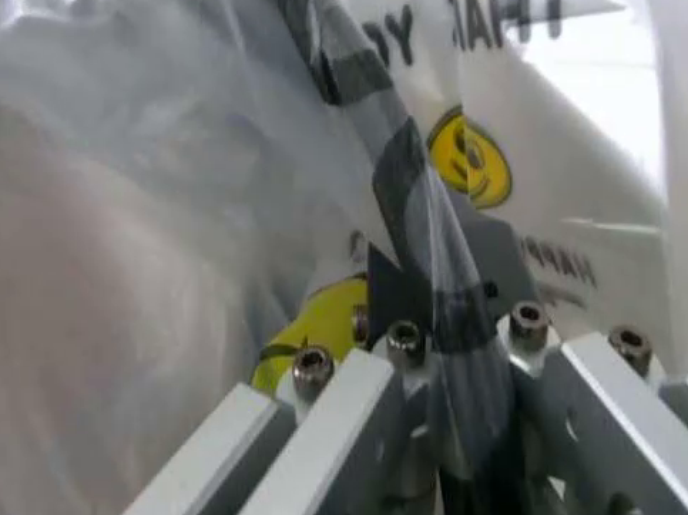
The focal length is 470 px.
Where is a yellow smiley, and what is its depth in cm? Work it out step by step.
Pixel: (467, 160)
Edge pixels: (435, 127), (506, 197)
Apparent size = √((506 − 435)² + (197 − 127)²) = 100 px
True size ≈ 7.9 cm
Distance = focal length × true size / apparent size = 470 × 7.9 / 100 = 37.1 cm
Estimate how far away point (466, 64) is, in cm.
32.4
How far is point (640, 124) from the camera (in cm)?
24.5
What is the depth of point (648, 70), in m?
0.246
